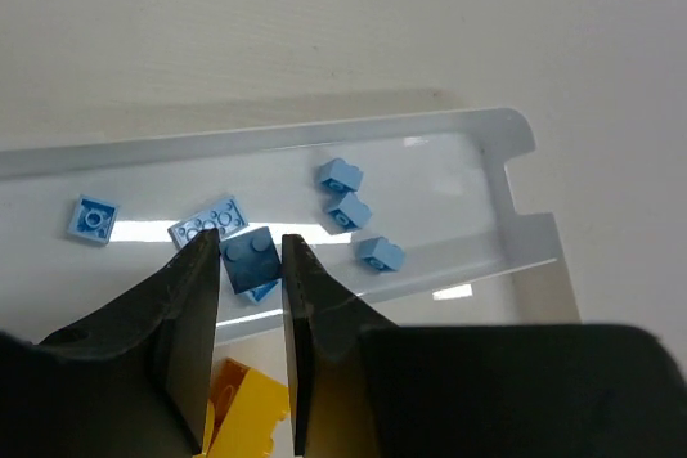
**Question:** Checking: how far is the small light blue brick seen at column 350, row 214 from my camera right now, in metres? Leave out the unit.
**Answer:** 0.233

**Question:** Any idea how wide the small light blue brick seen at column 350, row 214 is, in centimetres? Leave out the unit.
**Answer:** 1.8

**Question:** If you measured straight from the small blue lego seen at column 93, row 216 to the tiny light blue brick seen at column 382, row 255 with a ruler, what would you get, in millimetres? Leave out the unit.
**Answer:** 128

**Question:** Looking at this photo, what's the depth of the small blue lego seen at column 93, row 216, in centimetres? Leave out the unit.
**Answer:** 20.0

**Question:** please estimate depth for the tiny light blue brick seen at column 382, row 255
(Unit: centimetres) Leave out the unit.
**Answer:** 23.4

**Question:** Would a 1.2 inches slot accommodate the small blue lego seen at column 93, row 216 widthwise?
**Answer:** yes

